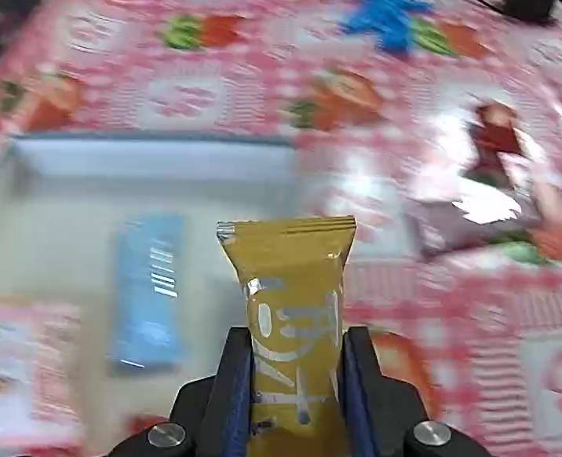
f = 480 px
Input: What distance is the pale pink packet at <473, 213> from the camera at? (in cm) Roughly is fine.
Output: The depth is 31 centimetres.
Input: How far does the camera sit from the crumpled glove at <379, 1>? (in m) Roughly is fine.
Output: About 0.46 metres from the camera.
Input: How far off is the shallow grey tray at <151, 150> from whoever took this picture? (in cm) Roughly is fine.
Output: Roughly 31 centimetres.
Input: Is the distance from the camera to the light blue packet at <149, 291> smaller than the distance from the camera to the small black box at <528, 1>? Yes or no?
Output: Yes.
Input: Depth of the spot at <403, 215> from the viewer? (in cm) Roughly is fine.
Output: 30 centimetres, roughly.
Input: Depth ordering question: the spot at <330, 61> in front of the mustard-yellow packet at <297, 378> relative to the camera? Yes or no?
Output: No.
